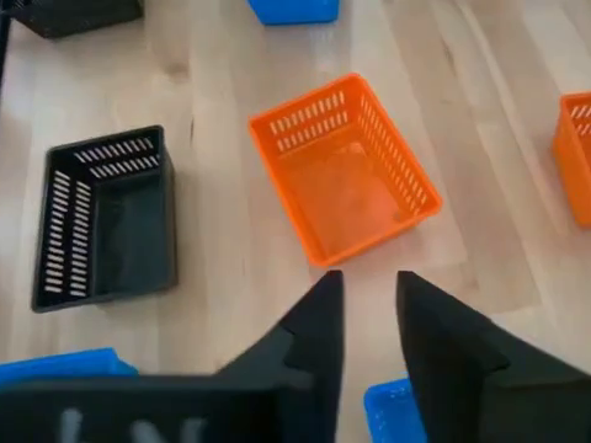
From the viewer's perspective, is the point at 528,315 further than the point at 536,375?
Yes

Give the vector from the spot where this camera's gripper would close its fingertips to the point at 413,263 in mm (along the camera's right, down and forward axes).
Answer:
(86, 19, 242)

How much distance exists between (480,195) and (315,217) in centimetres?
15.6

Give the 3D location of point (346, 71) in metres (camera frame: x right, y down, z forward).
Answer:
(0.057, -0.164, 0.435)

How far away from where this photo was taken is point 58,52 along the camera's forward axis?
1.707ft

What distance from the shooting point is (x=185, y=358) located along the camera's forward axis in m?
0.357

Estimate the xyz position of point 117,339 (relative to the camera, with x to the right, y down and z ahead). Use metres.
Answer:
(-0.159, 0.106, 0.374)

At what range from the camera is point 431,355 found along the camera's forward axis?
0.082m

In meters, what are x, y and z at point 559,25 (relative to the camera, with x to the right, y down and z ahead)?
(0.288, -0.214, 0.411)

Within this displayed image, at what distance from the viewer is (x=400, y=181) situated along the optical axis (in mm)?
359

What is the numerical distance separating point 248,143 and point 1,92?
32.7 centimetres

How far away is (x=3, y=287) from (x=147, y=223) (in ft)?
0.502

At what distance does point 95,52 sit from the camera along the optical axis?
1.669ft

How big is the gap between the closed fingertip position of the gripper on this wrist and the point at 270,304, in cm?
26.2

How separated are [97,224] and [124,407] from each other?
16.70 inches

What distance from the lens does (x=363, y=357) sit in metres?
0.331

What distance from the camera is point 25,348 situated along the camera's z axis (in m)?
0.386

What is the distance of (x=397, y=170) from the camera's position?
1.172 ft

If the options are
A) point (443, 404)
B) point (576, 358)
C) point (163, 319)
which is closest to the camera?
point (443, 404)

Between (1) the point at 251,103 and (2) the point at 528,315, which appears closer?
(2) the point at 528,315

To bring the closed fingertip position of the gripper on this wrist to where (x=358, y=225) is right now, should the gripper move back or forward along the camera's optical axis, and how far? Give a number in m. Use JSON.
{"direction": "forward", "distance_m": 0.263}

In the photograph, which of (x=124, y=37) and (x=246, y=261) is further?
(x=124, y=37)

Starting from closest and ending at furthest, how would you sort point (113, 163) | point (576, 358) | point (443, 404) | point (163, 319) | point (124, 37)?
point (443, 404) → point (576, 358) → point (163, 319) → point (113, 163) → point (124, 37)

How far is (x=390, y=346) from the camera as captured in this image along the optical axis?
1.083 ft

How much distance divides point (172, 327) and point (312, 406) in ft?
1.095

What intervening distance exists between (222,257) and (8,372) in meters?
0.181

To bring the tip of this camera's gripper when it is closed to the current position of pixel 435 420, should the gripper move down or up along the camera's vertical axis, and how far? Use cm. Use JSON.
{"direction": "down", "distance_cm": 2.3}
